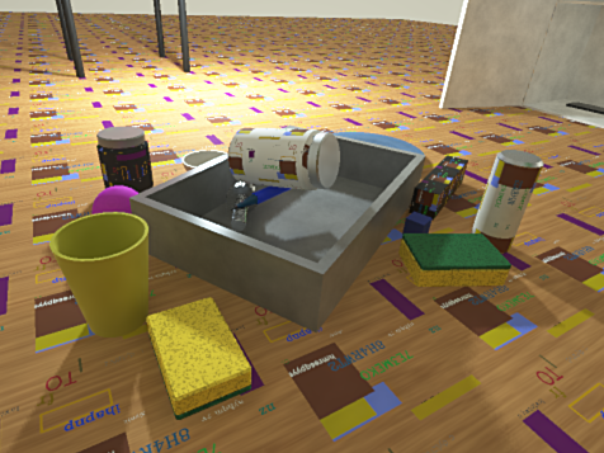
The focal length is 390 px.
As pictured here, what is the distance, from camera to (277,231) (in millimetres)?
559

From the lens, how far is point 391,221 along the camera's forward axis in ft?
1.866

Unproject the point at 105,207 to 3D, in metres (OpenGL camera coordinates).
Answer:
(-0.246, 0.024, -0.486)

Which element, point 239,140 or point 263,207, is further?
point 263,207

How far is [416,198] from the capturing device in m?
0.621

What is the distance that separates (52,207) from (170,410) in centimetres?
41.4

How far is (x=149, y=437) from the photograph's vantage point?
300mm

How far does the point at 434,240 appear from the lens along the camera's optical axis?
512mm

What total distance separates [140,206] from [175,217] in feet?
0.190

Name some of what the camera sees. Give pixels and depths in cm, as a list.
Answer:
- box (438, 187): 62.1 cm
- bolt (236, 197): 57.6 cm
- jar (284, 157): 49.5 cm
- cup (107, 278): 33.3 cm

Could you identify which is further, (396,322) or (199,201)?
(199,201)

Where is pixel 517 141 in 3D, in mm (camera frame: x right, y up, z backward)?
(535, 212, -1000)

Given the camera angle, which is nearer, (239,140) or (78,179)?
(239,140)

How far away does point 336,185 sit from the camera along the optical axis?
27.65 inches

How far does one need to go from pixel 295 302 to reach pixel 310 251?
0.426 feet

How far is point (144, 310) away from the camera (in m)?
0.390

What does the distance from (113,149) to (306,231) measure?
31.3 cm

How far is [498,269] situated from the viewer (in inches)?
18.80
